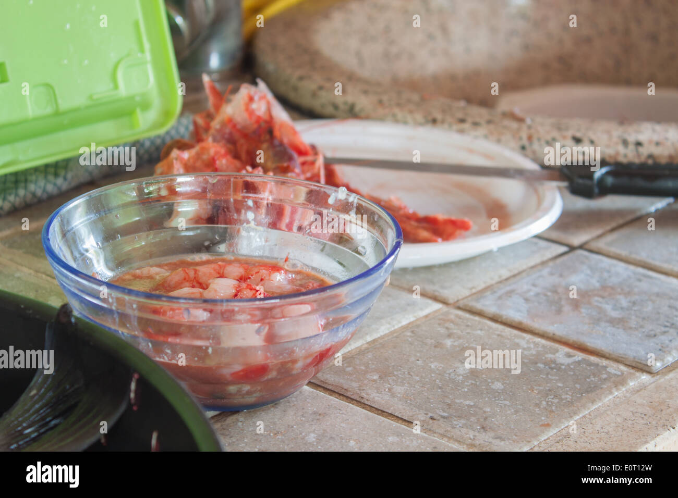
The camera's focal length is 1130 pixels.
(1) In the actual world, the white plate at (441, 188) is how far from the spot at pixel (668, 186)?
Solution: about 12.6 cm
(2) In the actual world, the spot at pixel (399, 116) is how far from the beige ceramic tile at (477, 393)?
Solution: about 30.9 cm
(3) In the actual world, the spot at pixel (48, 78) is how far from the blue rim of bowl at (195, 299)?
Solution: about 22.9 cm
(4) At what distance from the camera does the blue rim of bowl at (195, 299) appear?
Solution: about 37.7 cm
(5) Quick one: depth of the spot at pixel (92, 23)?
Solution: about 57.3 cm
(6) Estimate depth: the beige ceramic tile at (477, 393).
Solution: about 44.8 cm
